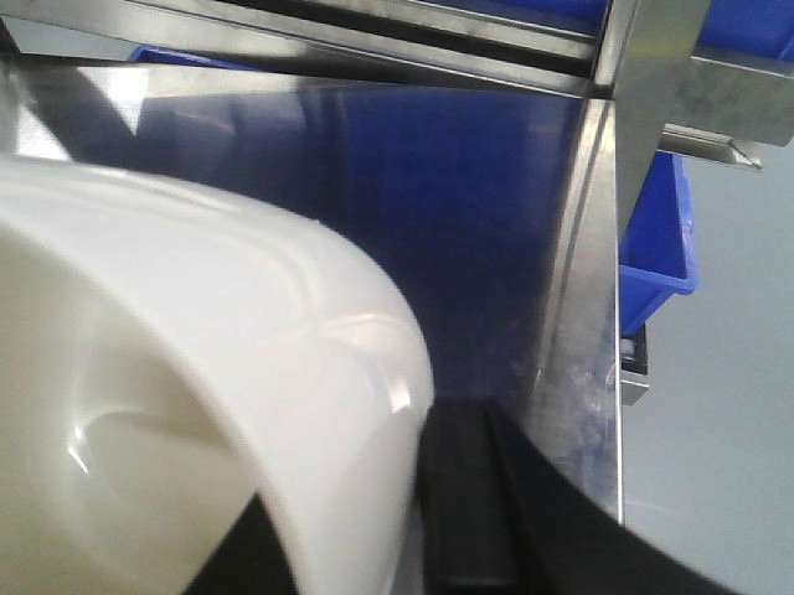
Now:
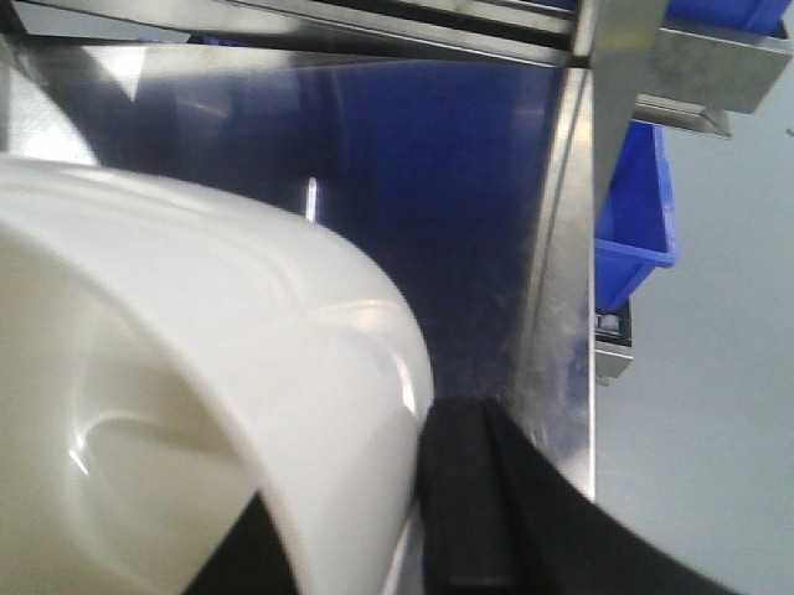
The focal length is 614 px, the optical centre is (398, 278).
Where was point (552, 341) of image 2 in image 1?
[570, 411]
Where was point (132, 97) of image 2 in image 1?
[124, 123]
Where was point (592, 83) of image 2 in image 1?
[614, 116]
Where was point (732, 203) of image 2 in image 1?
[752, 223]
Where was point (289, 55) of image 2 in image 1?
[292, 79]
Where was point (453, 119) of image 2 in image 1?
[464, 153]
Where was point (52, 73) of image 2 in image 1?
[43, 95]
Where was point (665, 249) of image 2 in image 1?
[684, 275]
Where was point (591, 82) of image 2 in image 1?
[613, 115]
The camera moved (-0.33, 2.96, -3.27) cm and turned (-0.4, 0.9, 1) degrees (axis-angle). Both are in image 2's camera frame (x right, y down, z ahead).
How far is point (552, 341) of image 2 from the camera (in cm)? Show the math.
In image 1: (570, 411)
Lens distortion: small
With the camera's turn undone = (570, 411) rotated by (0.4, -0.9, -1) degrees = (562, 403)
Shift in y = 403 − 341 = 62 px
Pixels from centre = 403 − 278 = 125 px
Depth = (focal length × move down − pixels from centre × move ahead) ÷ shift = (614 × 2.96 − 125 × (-3.27)) ÷ 62 = (1817.44 − (-408.75)) ÷ 62 = 2226.19 ÷ 62 = 35.9 cm
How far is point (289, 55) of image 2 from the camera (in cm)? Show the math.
In image 1: (292, 79)
Lens distortion: small
With the camera's turn undone = (292, 79) rotated by (0.4, -0.9, -1) degrees = (278, 76)
Shift in y = 76 − 55 = 21 px
Pixels from centre = 76 − 278 = -202 px
Depth = (focal length × move down − pixels from centre × move ahead) ÷ shift = (614 × 2.96 − (-202) × (-3.27)) ÷ 21 = (1817.44 − 660.54) ÷ 21 = 1156.9 ÷ 21 = 55.1 cm
